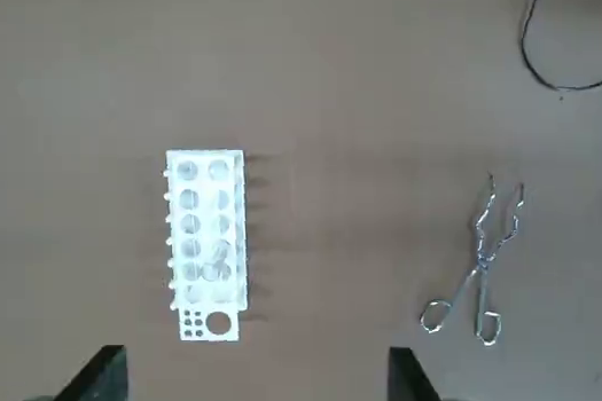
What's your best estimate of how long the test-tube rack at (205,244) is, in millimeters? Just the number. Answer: 226
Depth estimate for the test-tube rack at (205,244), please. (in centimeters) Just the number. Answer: 50.9
